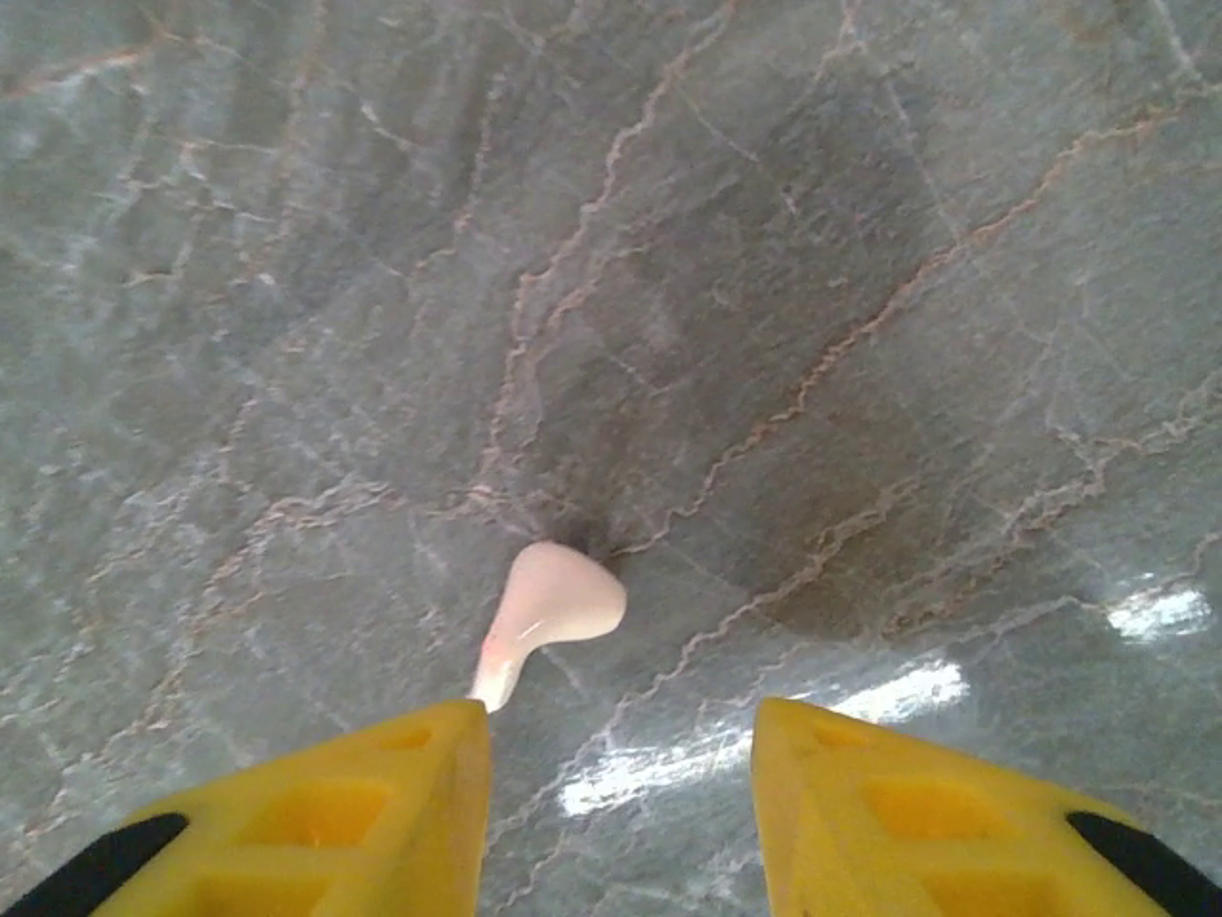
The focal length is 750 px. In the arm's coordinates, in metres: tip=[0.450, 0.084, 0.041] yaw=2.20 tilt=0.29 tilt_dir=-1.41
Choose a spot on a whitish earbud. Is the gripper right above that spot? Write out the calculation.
Whitish earbud: at (550, 604)
Where the gripper would land: (653, 652)
Error right in the picture ≈ -0.013 m
Error up in the picture ≈ 0.012 m
Picture right, in the arm's axes = (cos(yaw), sin(yaw)) = (cos(2.20), sin(2.20)) = (-0.589, 0.808)
Picture up, in the arm's axes = (-sin(yaw), cos(yaw)) = (-0.808, -0.589)
Move = error right × picture right + error up × picture up = -0.013 × (-0.589, 0.808) + 0.012 × (-0.808, -0.589) = (-0.002, -0.018) m
New position = tip + move = (0.450, 0.084) + (-0.002, -0.018) = (0.448, 0.066) m
Distance to move = √((-0.002)² + (-0.018)²) = 0.018 m
Lined up (within 0.02 m)? 0.018 < 0.02, so yes
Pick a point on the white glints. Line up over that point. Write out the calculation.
White glints: at (1159, 610)
Where the gripper would land: (653, 652)
Error right in the picture ≈ 0.064 m
Error up in the picture ≈ 0.014 m
Picture right, in the arm's axes = (cos(yaw), sin(yaw)) = (cos(2.20), sin(2.20)) = (-0.589, 0.808)
Picture up, in the arm's axes = (-sin(yaw), cos(yaw)) = (-0.808, -0.589)
Move = error right × picture right + error up × picture up = 0.064 × (-0.589, 0.808) + 0.014 × (-0.808, -0.589) = (-0.049, 0.043) m
New position = tip + move = (0.450, 0.084) + (-0.049, 0.043) = (0.401, 0.127) m
Distance to move = √((-0.049)² + 0.043²) = 0.065 m
Lined up before moving (within 0.02 m)? 0.065 ≥ 0.02, so no
